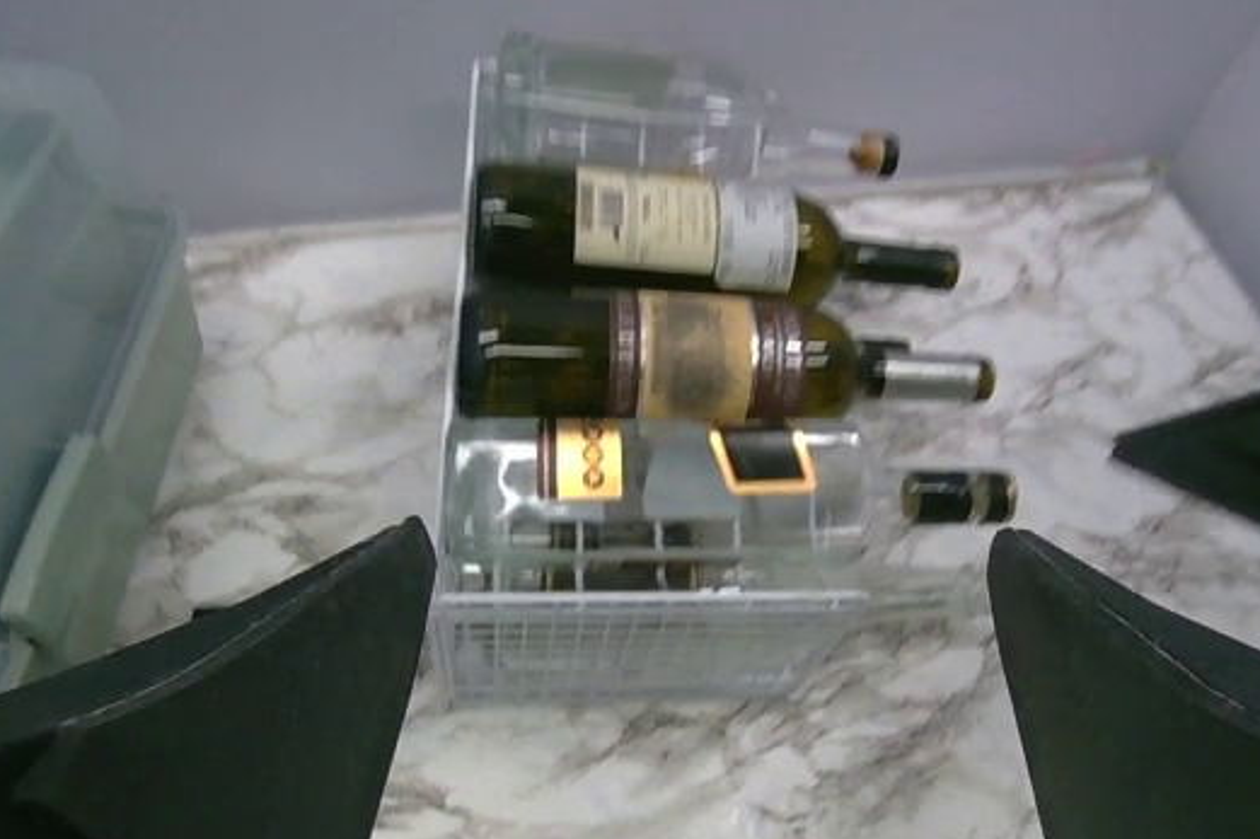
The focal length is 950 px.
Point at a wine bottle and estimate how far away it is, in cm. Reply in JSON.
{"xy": [555, 223], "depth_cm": 50.5}
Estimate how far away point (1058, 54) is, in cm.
79.6
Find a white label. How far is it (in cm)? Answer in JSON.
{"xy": [758, 218], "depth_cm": 53.4}
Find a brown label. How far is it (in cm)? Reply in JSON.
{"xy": [581, 448], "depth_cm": 42.1}
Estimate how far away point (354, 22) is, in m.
0.58
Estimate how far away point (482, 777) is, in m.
0.50
